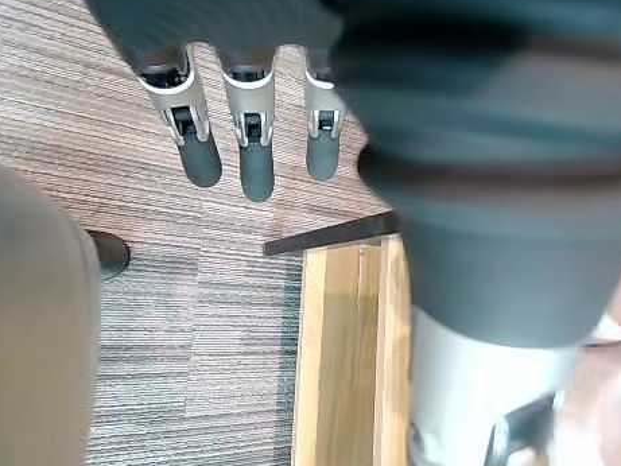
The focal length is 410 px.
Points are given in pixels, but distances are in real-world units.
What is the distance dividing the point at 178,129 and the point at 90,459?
51.5 centimetres

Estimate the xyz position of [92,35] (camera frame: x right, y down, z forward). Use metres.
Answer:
(-0.284, -0.256, 0.518)

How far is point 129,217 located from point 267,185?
437mm

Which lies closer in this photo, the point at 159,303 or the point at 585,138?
the point at 585,138

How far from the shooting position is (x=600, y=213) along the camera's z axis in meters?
0.047

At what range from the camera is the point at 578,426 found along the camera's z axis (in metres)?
0.214

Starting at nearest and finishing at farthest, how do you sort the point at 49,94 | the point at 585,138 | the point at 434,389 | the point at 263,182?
1. the point at 585,138
2. the point at 434,389
3. the point at 263,182
4. the point at 49,94

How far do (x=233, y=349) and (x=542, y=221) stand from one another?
0.568 metres

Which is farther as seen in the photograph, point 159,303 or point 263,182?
point 159,303

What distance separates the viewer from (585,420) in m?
0.212

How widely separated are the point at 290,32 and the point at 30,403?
0.126m

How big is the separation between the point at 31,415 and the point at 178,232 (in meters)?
0.450

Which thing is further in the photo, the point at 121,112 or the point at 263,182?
the point at 121,112

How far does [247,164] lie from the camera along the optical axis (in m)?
0.130

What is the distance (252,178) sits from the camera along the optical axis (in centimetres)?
13.5

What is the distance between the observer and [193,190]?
22.29 inches

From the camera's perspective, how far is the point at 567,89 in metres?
0.038

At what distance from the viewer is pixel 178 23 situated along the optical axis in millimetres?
71

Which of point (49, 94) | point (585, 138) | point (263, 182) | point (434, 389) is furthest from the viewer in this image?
point (49, 94)

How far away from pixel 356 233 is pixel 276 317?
25.4 cm

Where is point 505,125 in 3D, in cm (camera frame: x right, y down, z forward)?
(2.0, -1.1, 4.4)

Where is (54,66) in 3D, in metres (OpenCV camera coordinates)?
(-0.319, -0.207, 0.492)

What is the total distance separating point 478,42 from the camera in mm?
43
